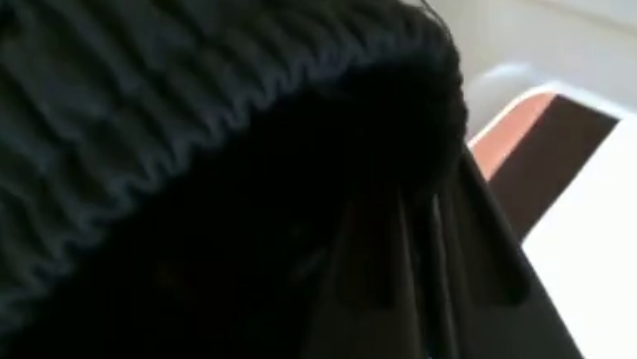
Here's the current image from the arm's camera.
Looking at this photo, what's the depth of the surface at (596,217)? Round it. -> 52 cm
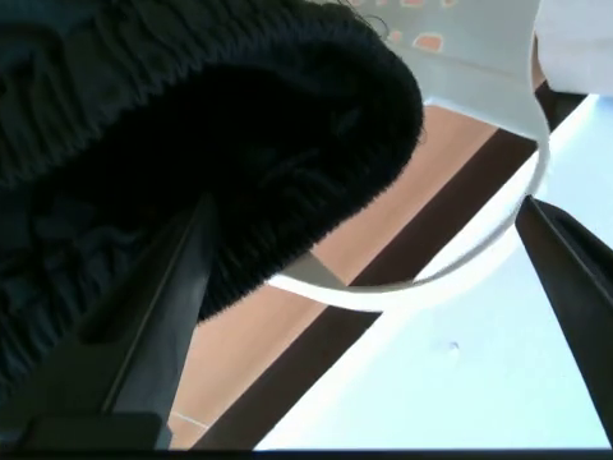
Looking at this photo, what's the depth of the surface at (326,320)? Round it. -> 66 cm
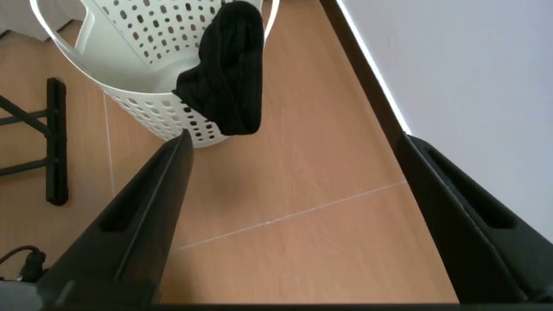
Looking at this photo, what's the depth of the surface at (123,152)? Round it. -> 82 cm
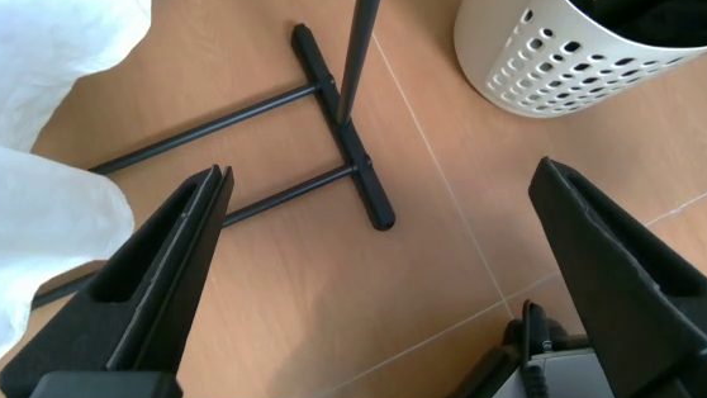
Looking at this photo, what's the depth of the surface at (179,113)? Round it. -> 74 cm
